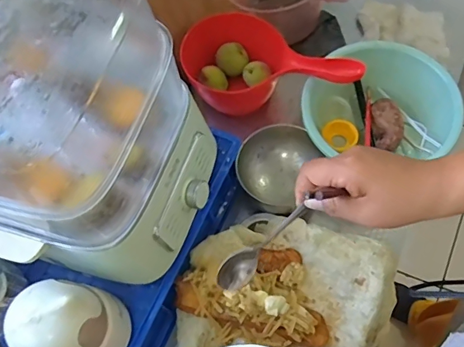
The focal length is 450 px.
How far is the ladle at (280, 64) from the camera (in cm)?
68.4
